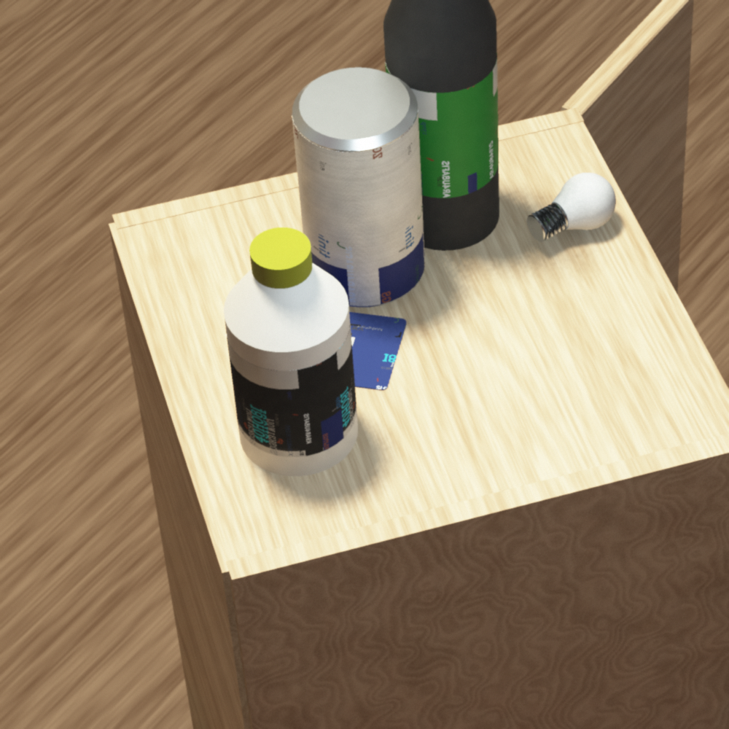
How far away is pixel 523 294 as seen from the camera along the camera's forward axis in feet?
4.569

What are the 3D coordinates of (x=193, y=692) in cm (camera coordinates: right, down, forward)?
(-11.5, 22.0, 170.4)

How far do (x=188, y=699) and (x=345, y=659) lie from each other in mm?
463

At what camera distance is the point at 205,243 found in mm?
1434

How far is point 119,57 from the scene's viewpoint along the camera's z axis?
7.700ft

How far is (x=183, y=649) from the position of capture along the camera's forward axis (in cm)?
170.2

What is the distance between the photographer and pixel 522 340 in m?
1.368

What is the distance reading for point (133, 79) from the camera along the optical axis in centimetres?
232.5

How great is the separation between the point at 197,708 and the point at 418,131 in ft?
1.740

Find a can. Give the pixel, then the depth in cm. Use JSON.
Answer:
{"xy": [361, 182], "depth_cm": 132.0}

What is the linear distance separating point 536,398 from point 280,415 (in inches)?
5.81

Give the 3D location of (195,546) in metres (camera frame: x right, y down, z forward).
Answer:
(-0.093, 0.100, 1.395)

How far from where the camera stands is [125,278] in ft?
4.682

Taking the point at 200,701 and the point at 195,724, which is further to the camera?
the point at 195,724

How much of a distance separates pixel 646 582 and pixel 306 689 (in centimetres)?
19.2

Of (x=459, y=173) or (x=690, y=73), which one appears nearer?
(x=459, y=173)

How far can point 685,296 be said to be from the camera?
6.873 ft

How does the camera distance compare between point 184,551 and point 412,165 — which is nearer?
point 412,165
